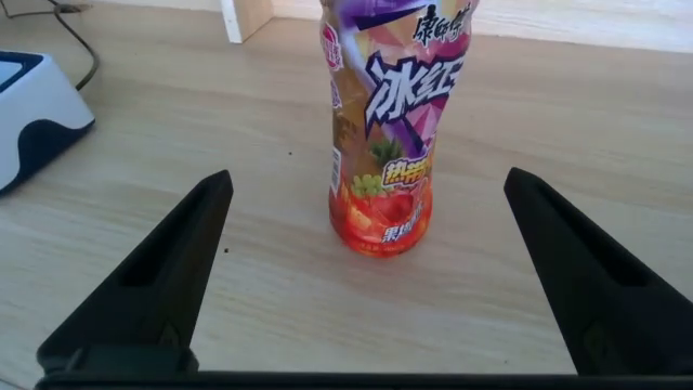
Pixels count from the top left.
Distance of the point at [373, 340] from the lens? ~0.175 metres.
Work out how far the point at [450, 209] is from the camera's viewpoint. ~0.229 metres.
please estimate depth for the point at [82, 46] ~0.411 metres.
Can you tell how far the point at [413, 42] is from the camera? ~0.118 metres.
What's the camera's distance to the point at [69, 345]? ~0.062 metres.
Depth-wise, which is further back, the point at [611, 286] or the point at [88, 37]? The point at [88, 37].
